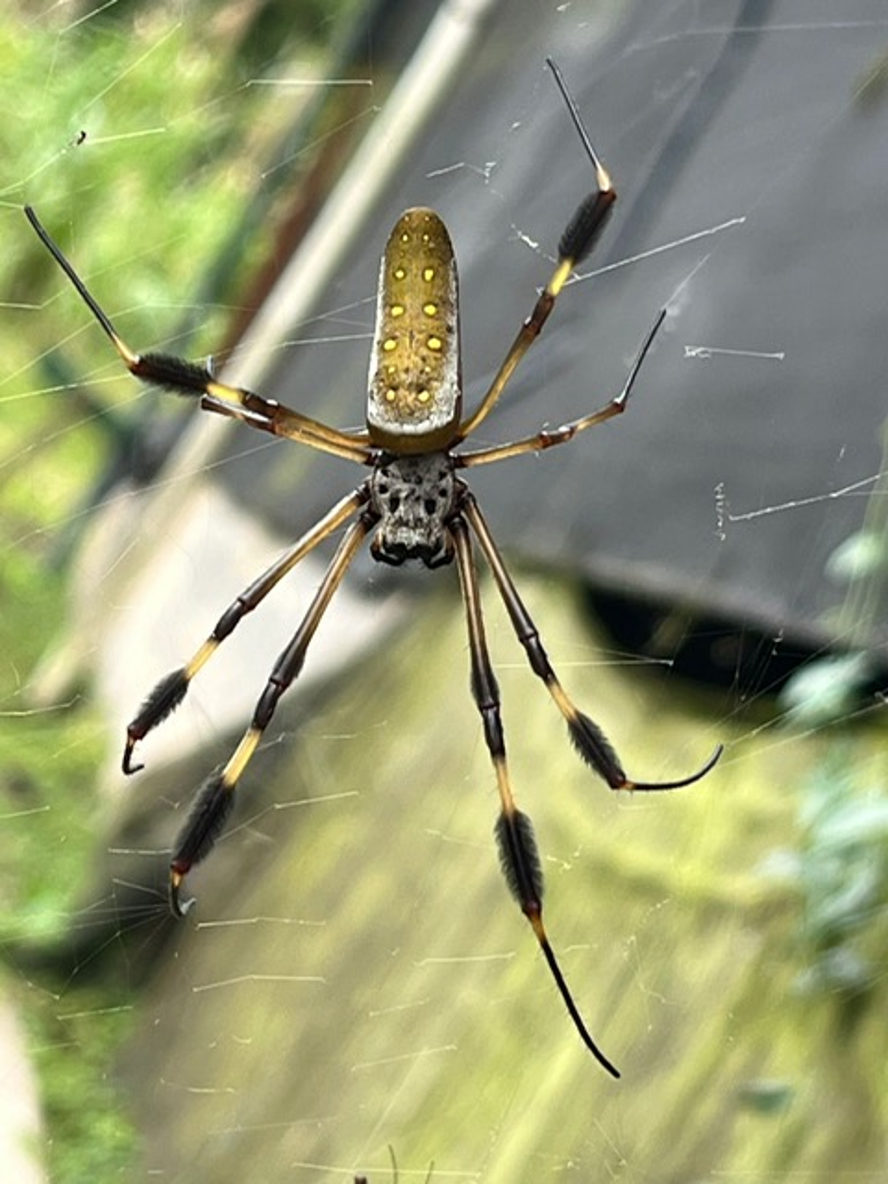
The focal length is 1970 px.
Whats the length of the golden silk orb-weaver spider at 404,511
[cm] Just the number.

10.2

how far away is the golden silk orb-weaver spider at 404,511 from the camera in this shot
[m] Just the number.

0.208

